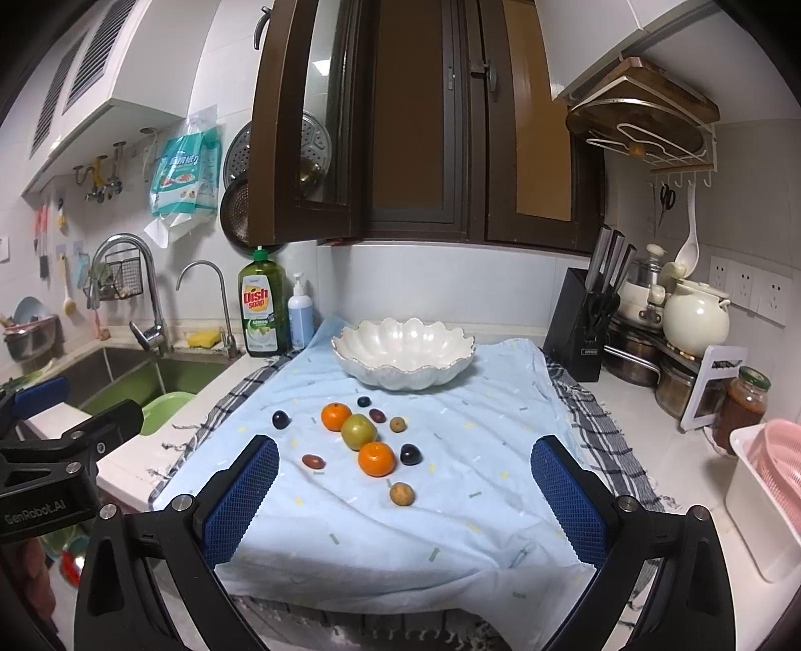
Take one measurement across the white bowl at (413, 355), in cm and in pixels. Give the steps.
Real span ≈ 27.0 cm
Edges: (336, 354), (474, 354)
Span in pixels = 474 − 336 = 138 px
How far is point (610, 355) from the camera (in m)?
0.608
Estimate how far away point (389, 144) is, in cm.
73.3
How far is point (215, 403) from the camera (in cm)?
47.8
